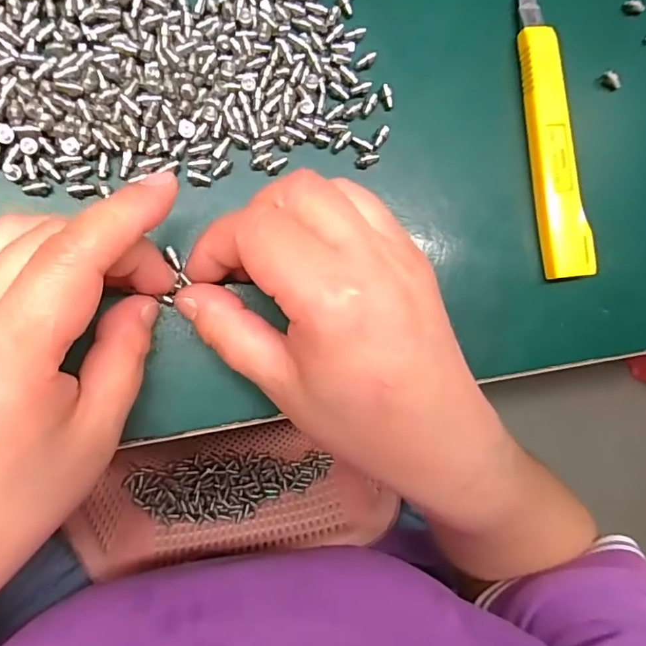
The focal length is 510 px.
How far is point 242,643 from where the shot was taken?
21.4 cm

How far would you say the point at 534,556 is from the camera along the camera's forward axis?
0.275 meters

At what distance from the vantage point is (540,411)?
4.618 ft

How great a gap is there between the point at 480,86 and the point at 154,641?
0.282m

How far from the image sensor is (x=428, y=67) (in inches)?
9.17

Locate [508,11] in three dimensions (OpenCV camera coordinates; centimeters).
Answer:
(8.6, -14.5, 24.0)

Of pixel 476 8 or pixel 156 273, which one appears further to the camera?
pixel 476 8

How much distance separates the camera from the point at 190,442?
1.299 ft

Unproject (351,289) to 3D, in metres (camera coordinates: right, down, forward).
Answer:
(0.009, -0.010, 0.159)

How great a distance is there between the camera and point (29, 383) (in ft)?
0.453

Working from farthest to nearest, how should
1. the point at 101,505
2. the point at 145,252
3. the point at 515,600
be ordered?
1. the point at 101,505
2. the point at 515,600
3. the point at 145,252

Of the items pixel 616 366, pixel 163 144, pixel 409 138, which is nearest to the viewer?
pixel 163 144

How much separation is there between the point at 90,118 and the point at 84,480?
5.26 inches

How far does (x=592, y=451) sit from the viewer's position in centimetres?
130.6

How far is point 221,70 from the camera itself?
8.10 inches

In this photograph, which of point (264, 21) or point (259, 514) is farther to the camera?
point (259, 514)

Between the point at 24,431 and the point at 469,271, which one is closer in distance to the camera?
the point at 24,431

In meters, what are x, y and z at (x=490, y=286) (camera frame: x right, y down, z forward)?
(0.074, -0.016, 0.232)

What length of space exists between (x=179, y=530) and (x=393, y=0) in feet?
1.217

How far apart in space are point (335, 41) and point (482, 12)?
0.074m

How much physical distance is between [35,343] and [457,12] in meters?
0.227

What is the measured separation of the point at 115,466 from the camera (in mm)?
383

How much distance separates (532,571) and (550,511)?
1.28 inches
